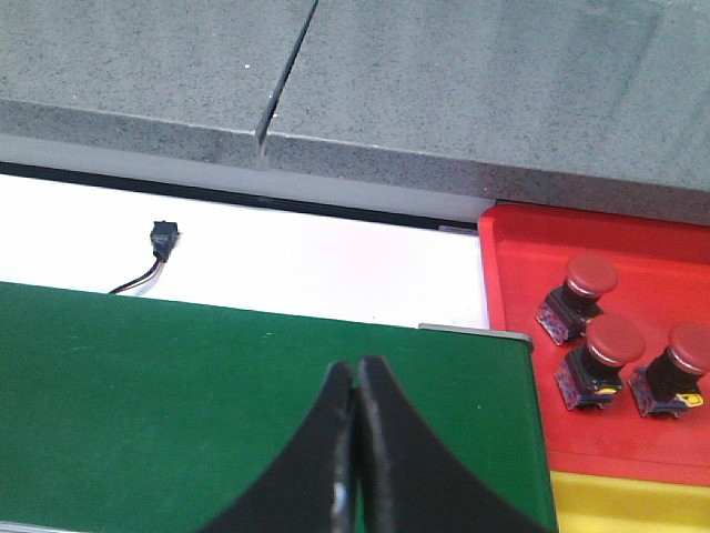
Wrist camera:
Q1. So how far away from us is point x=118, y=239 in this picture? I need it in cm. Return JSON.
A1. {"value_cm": 50}

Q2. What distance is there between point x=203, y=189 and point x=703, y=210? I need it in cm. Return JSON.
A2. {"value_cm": 46}

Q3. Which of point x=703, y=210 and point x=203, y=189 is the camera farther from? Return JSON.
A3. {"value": "point x=203, y=189"}

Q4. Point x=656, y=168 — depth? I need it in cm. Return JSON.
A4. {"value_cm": 48}

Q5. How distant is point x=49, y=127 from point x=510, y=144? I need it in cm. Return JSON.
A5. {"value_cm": 41}

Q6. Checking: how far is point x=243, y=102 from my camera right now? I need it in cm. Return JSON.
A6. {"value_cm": 50}

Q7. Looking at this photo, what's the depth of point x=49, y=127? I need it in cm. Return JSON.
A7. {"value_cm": 49}

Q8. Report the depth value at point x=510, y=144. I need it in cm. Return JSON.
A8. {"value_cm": 49}

